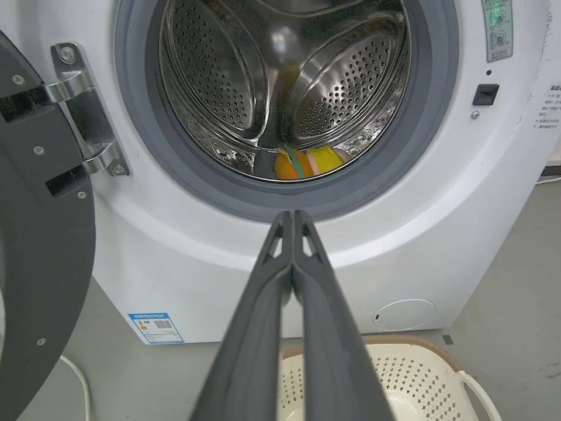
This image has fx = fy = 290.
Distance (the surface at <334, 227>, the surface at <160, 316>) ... 342mm
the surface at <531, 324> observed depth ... 573mm
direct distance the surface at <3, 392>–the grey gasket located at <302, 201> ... 371mm
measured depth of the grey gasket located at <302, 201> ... 405mm
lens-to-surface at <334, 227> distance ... 407mm
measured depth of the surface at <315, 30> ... 570mm
